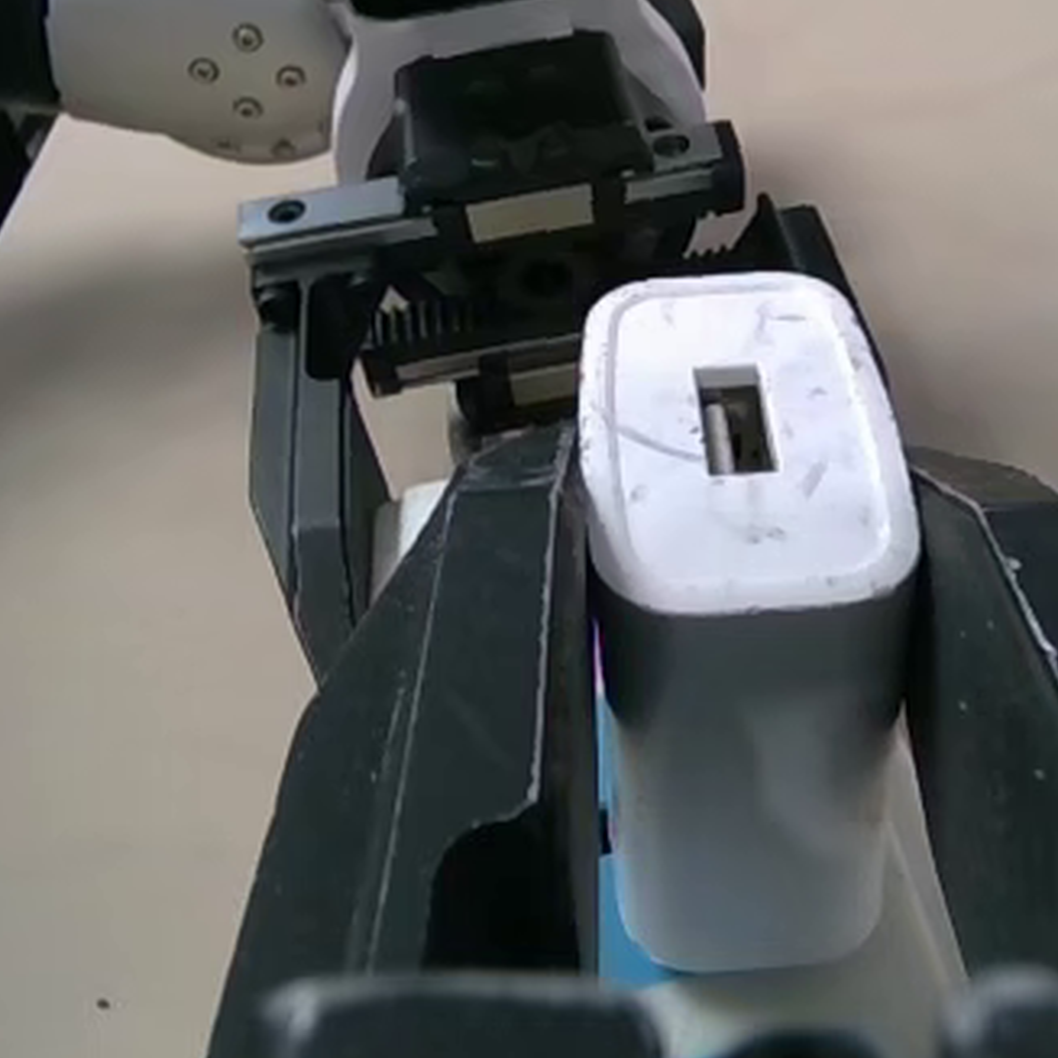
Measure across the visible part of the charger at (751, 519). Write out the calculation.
Physical span ≈ 5.8 cm
Edges: (730, 275), (791, 968)
Span in pixels = √((791 - 730)² + (968 - 275)²) = 696 px
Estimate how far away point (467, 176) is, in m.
0.175
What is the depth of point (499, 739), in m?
0.063
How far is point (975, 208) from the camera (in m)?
0.293
